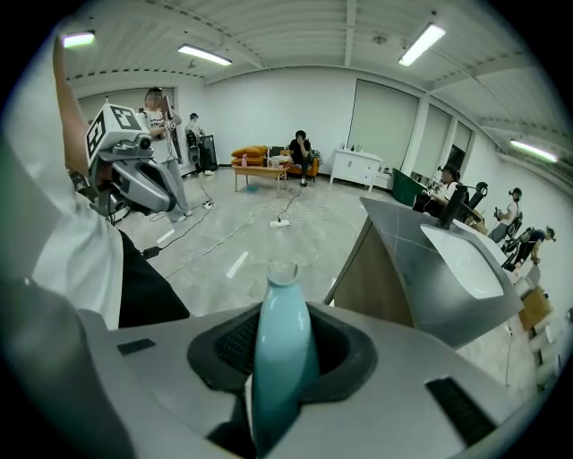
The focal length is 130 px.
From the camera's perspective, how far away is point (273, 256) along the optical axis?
3.905 ft

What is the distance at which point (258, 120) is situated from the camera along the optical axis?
2845mm

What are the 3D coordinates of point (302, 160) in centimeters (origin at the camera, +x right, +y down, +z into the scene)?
(31.1, -146.7, 251.5)

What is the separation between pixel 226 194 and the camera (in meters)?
2.226

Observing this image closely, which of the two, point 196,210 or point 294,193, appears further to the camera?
point 294,193

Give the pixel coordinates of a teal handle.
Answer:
[281,350]

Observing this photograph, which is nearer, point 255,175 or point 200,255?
point 200,255

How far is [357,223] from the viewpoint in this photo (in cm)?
168.2

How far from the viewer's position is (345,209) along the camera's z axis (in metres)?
1.968

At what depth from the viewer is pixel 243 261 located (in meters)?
1.132

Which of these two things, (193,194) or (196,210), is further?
(193,194)

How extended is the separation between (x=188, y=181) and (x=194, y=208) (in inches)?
69.59

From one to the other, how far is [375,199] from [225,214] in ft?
9.068

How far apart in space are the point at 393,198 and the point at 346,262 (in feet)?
10.178

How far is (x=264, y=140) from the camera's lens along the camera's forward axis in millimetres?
3116

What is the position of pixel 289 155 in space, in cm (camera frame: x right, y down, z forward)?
(6.2, -164.6, 260.6)

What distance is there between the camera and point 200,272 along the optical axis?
1.001m

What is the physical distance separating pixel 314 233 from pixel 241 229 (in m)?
0.819
